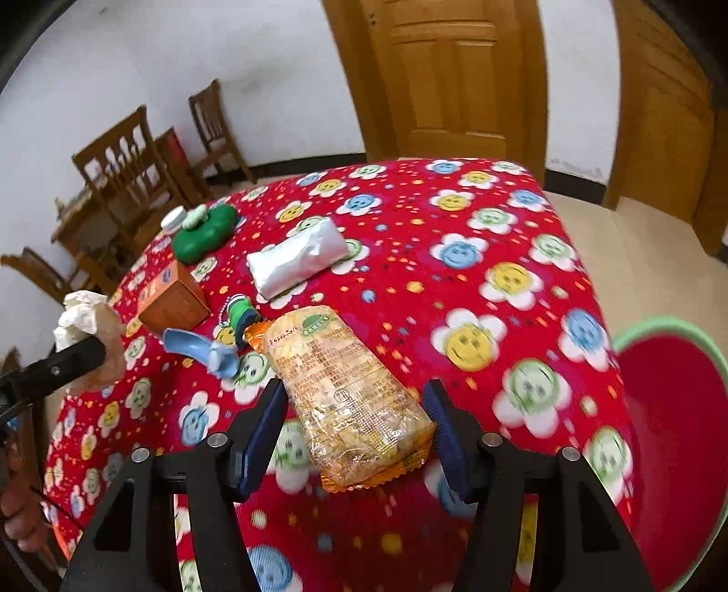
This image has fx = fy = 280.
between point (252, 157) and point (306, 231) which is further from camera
Point (252, 157)
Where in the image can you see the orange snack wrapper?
(346, 391)
